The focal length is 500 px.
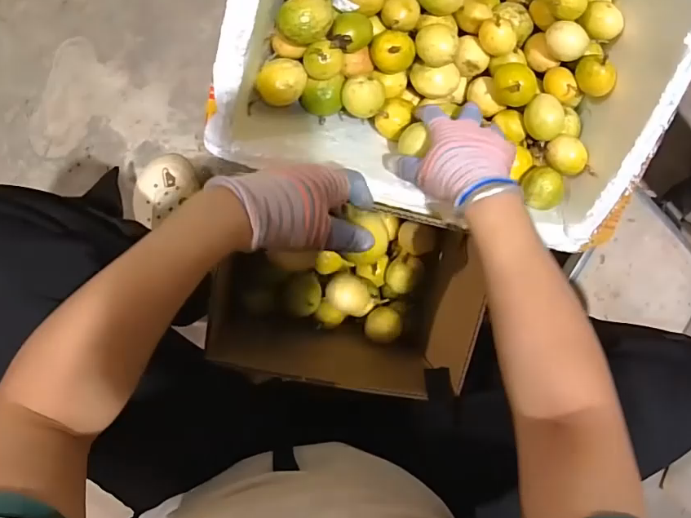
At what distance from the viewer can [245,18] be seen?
0.39 m

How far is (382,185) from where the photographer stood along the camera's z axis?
50.0 centimetres

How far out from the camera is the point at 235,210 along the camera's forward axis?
1.052 ft

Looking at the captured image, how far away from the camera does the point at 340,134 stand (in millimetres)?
545

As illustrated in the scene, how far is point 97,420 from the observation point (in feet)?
0.98

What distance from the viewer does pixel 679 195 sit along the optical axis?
0.73 m

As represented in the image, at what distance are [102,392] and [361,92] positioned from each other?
0.39m

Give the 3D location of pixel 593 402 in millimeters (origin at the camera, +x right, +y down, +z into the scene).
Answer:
(173, 103, 311)

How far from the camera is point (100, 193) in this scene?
1.690 ft

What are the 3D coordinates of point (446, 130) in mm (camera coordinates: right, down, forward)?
(99, -125, 471)

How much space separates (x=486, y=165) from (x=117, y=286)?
1.041ft

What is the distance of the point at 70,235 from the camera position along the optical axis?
35.0 cm

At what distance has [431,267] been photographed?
2.201 feet

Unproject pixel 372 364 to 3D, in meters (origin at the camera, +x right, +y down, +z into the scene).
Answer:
(0.031, 0.120, 0.558)
